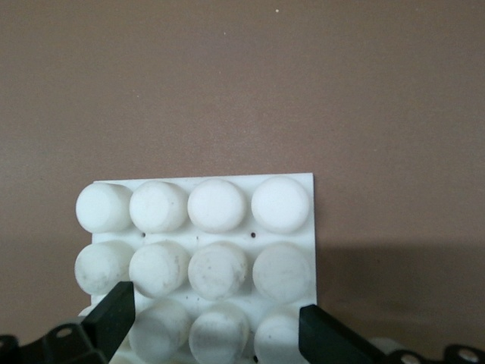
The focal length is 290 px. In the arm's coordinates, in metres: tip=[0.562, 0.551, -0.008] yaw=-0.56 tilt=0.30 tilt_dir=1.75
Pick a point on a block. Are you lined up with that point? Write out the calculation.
Block: at (214, 250)
Going straight down, the gripper lands at: (225, 290)
Gap right in the image ≈ 0.002 m
Gap up in the image ≈ 0.025 m
Image right, in the arm's axes = (cos(yaw), sin(yaw)) = (cos(-0.56), sin(-0.56)) = (0.847, -0.531)
Image up, in the arm's axes = (-sin(yaw), cos(yaw)) = (0.531, 0.847)
Move = gap right * image right + gap up * image up = 0.002 * (0.847, -0.531) + 0.025 * (0.531, 0.847) = (0.015, 0.020) m
Target = tip + move = (0.562, 0.551) + (0.015, 0.020) = (0.577, 0.571) m
Length of the move = sqrt(0.015^2 + 0.020^2) = 0.025 m
Lined up (within 0.02 m)? 0.025 >= 0.02, so no
